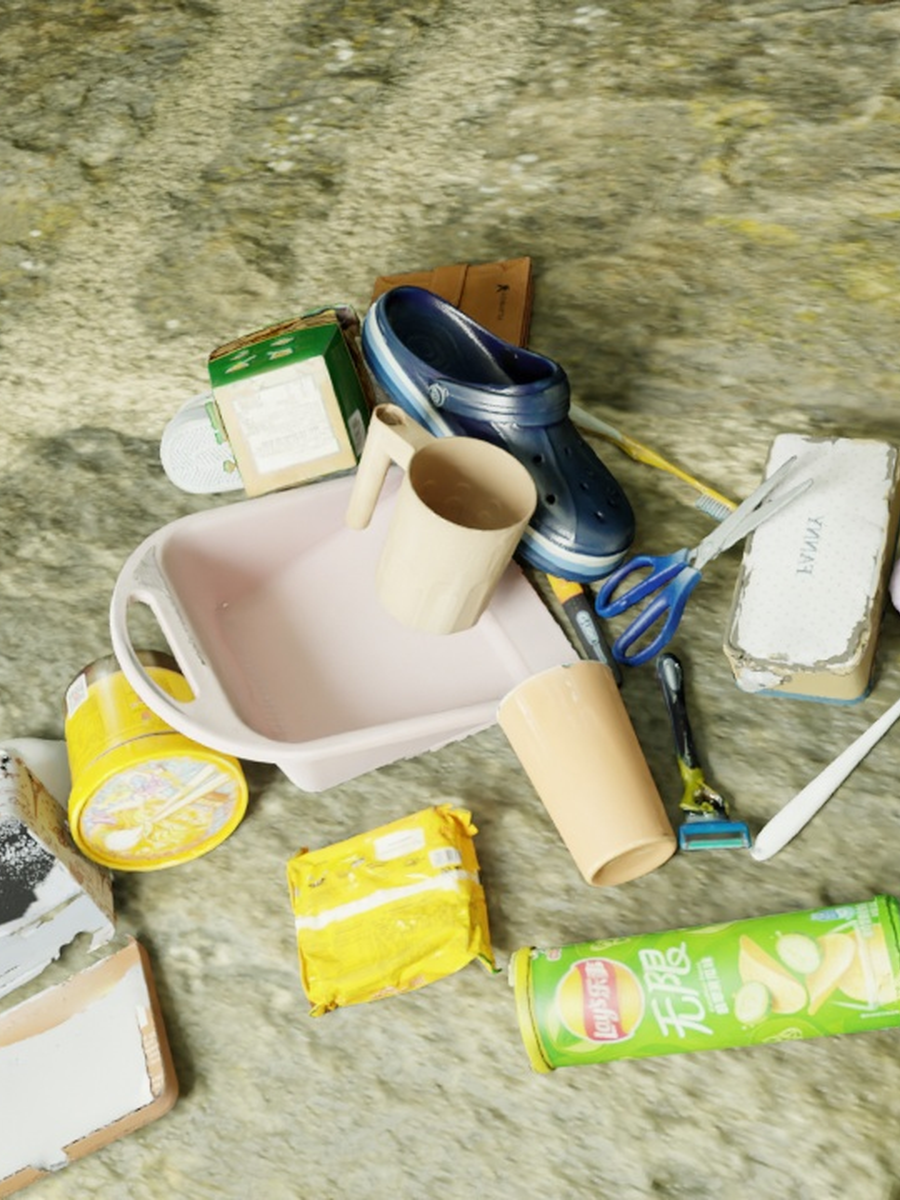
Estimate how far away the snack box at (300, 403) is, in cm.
105.4
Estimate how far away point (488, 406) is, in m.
0.98
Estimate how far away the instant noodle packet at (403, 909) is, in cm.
95.5
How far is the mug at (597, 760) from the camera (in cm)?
93.6
